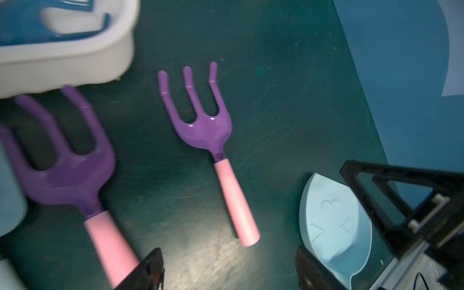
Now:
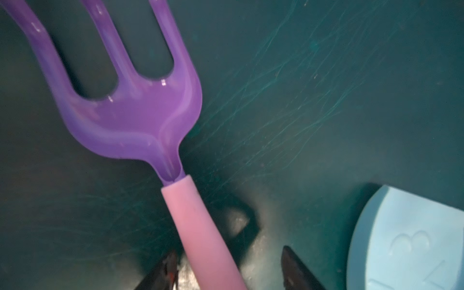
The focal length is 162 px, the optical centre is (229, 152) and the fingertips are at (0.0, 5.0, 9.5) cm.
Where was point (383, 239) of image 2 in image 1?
[316, 202]
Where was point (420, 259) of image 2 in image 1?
[336, 214]
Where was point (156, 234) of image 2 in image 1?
[207, 188]
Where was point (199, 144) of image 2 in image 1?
[227, 146]
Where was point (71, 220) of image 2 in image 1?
[172, 176]
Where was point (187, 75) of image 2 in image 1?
[225, 115]
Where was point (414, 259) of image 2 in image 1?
[334, 214]
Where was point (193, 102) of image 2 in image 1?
[228, 126]
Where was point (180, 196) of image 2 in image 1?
[224, 167]
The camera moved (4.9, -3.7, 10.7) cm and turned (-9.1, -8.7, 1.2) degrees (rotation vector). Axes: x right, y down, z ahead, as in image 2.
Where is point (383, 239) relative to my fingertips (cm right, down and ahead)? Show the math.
Match in image 1: (316, 202)
Lens distortion: small
Without the rotation = (316, 202) rotated by (9.1, 8.7, -1.2) degrees = (348, 176)
Shift in y = 176 - 239 = -63 px
Pixels from centre = 176 - 152 = 24 px
Depth = (focal length × move down - pixels from centre × move ahead) / shift = (162 × (-3.7) - 24 × 10.7) / (-63) = (-599.4 - 256.8) / (-63) = -856.2 / (-63) = 13.6 cm
Right of the camera ≈ 13.0 cm
Down from the camera ≈ 6.8 cm
Offset = (right, down, depth) - fingertips = (13.0, 6.8, 13.6) - (0.0, 5.0, 9.5) = (13.0, 1.8, 4.1) cm
Would closing now pinch that exact spot? no
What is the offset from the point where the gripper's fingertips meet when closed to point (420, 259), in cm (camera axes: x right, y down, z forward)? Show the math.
Match in image 1: (336, 214)
Lens distortion: small
Without the rotation = (336, 214) rotated by (9.1, 8.7, -1.2) degrees = (370, 189)
Shift in y = 189 - 259 = -70 px
Pixels from centre = 189 - 152 = 37 px
Depth = (focal length × move down - pixels from centre × move ahead) / shift = (162 × (-3.7) - 37 × 10.7) / (-70) = (-599.4 - 395.9) / (-70) = -995.3 / (-70) = 14.2 cm
Right of the camera ≈ 16.8 cm
Down from the camera ≈ 8.7 cm
Offset = (right, down, depth) - fingertips = (16.8, 8.7, 14.2) - (0.0, 5.0, 9.5) = (16.8, 3.7, 4.7) cm
Would closing now pinch that exact spot? no
